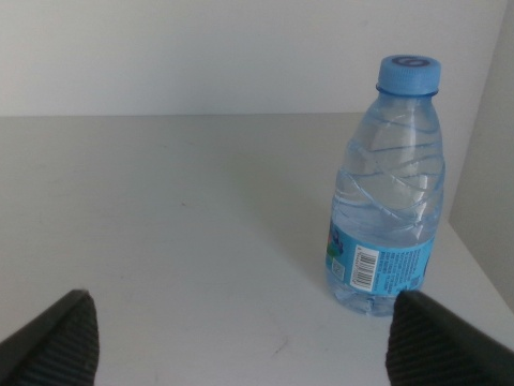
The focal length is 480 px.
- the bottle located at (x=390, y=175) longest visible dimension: 0.162 m
